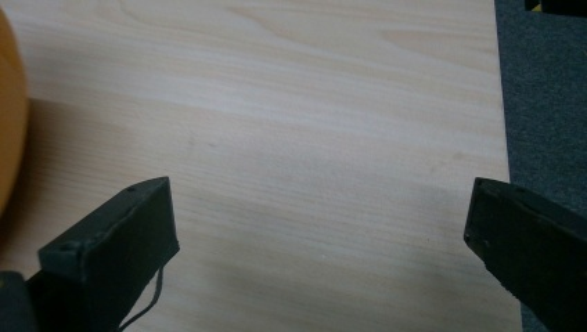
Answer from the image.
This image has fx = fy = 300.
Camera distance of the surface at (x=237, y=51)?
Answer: around 15.7 centimetres
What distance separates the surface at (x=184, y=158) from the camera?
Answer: around 12.9 centimetres
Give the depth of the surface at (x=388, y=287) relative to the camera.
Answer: around 10.3 centimetres
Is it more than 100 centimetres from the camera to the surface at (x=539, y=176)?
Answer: no
